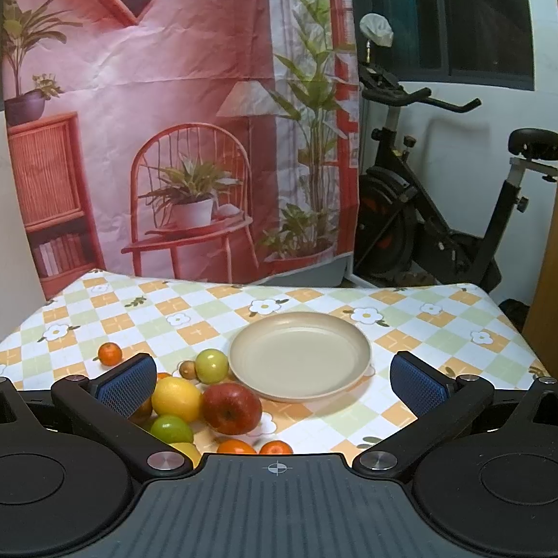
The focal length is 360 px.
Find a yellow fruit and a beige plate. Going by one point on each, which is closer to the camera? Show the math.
Yellow fruit: at (175, 396), depth ≈ 37.7 cm
Beige plate: at (293, 356), depth ≈ 50.0 cm
Comparison: 37.7 < 50.0
Answer: yellow fruit
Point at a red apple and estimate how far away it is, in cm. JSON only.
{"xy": [231, 409], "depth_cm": 36.2}
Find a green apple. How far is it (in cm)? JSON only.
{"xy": [210, 363], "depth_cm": 44.5}
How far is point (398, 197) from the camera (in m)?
1.36
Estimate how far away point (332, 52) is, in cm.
116.7
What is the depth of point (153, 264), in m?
1.10
